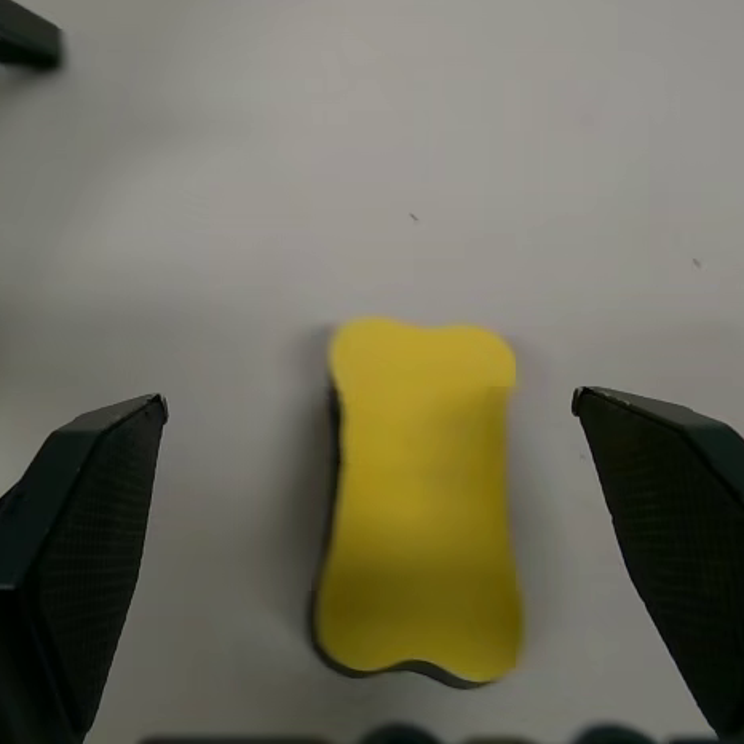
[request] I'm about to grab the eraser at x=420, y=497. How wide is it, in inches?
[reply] Somewhere near 1.3 in.
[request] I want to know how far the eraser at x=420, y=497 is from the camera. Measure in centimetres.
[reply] 11.9 cm, roughly.
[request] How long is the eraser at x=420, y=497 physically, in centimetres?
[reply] It's about 6.8 cm long.
